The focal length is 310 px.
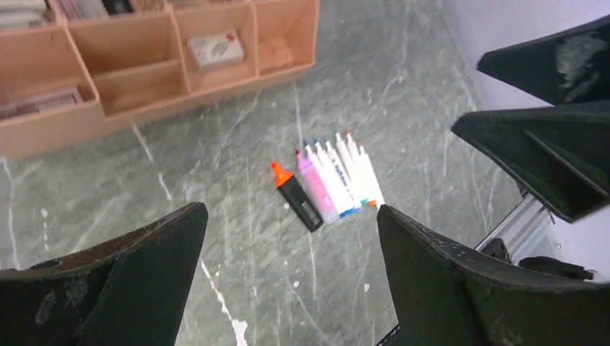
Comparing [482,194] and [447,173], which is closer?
[447,173]

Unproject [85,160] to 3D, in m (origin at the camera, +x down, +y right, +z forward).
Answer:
(-0.014, -0.212, 0.297)

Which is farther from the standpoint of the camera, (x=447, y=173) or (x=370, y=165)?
(x=447, y=173)

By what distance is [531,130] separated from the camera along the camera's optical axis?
0.159 m

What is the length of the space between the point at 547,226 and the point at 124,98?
2.624 ft

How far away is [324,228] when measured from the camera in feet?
1.331

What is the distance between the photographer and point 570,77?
8.73 inches

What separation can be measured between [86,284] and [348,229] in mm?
374

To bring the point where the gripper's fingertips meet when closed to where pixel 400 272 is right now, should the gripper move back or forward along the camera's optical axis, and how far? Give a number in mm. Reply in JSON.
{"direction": "back", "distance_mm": 32}

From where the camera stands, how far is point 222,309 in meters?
0.333

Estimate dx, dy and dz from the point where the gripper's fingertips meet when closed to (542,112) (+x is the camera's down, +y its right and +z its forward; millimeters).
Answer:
(-49, 126, 6)

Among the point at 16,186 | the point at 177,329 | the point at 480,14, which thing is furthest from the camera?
the point at 480,14

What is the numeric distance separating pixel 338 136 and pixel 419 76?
8.78 inches

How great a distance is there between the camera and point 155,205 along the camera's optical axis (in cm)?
31.9

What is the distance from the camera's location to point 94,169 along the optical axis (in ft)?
0.984

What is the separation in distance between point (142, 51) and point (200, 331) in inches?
11.36

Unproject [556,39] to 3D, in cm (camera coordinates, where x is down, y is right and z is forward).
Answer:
(-9.3, 17.3, 21.1)

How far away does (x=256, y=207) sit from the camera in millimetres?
369

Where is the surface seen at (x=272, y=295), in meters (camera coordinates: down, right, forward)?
(0.140, -0.036, 0.361)

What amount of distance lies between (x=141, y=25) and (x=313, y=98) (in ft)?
0.743

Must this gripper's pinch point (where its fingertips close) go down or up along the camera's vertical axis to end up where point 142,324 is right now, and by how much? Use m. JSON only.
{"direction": "down", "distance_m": 0.028}

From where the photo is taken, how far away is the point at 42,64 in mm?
256

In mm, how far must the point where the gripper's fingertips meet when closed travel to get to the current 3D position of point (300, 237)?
247

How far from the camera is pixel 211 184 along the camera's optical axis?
1.146 feet

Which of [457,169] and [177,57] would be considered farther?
[457,169]

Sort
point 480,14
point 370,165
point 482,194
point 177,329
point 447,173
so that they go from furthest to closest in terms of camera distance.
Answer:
point 480,14, point 482,194, point 447,173, point 370,165, point 177,329

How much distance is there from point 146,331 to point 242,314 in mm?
267
